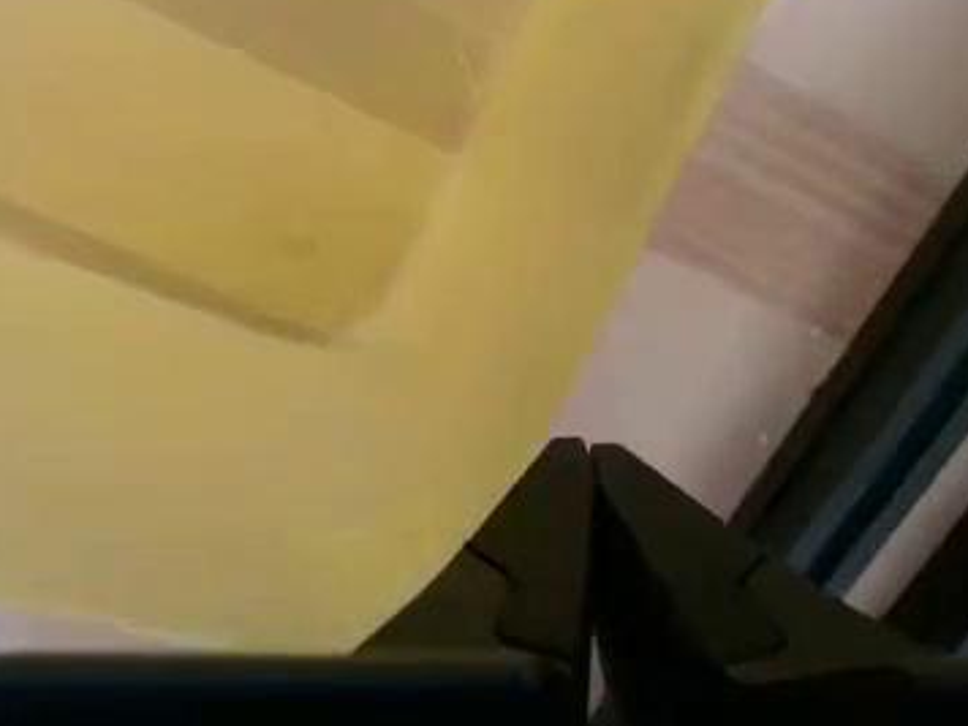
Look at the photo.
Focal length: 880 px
How much more forward travel do the fingers need to be level with the yellow tray near (145, 199), in centimeters? Answer: 5.0
wrist view, how much up or down to line the jaws with the yellow tray near (145, 199), in centimeters? Answer: 2.4 up
Is the yellow tray near (145, 199) right of the gripper or left of it? Answer: left
